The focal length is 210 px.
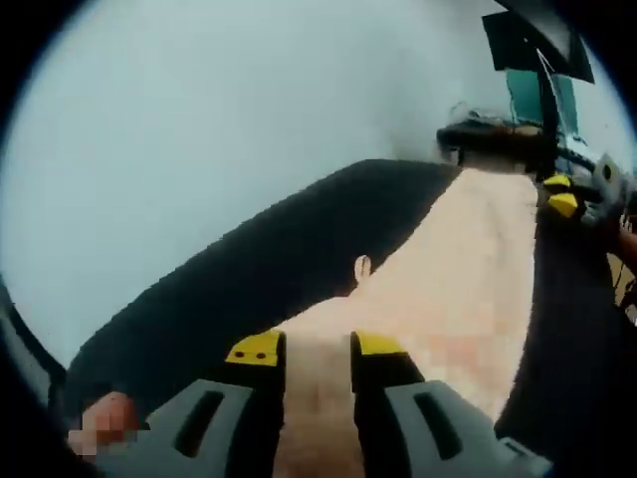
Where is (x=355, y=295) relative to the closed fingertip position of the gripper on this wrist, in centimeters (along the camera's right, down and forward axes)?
(3.3, 0.2, 7.2)

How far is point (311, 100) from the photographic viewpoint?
48.0cm

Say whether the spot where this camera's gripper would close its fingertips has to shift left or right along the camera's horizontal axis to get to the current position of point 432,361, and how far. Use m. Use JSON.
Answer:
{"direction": "right", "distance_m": 0.080}

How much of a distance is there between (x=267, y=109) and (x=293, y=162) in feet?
0.515

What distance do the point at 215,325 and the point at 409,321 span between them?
0.693ft

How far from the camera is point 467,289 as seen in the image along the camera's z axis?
0.157m

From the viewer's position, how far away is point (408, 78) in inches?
27.88

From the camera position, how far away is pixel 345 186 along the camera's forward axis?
0.457 meters

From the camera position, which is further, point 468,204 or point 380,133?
point 380,133

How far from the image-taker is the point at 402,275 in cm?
19.8

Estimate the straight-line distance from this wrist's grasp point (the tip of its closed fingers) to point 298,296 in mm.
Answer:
102

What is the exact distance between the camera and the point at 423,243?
0.747 feet

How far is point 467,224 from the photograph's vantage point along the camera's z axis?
0.227 meters

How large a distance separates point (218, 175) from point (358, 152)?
45.4 cm

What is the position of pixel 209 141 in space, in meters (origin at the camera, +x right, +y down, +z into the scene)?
(-0.240, -0.207, 0.360)

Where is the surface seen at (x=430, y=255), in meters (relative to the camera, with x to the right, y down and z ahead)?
(0.116, 0.016, 0.208)

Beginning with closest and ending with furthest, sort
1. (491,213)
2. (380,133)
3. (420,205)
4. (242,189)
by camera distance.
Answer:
(491,213) < (420,205) < (242,189) < (380,133)

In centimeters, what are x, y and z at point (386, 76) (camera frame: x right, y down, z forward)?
(25.1, -65.5, 62.4)

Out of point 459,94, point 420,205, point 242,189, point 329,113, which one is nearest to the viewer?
point 420,205

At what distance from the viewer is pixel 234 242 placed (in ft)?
1.253

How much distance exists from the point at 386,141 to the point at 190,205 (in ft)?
2.309

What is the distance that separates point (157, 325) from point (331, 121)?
2.103ft

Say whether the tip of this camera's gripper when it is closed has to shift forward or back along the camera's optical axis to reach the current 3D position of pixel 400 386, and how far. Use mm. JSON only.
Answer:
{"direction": "back", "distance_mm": 68}

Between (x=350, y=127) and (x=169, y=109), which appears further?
(x=350, y=127)

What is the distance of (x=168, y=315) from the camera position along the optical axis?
0.815ft

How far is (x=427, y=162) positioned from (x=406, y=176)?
0.115 meters

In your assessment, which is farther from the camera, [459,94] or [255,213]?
[459,94]
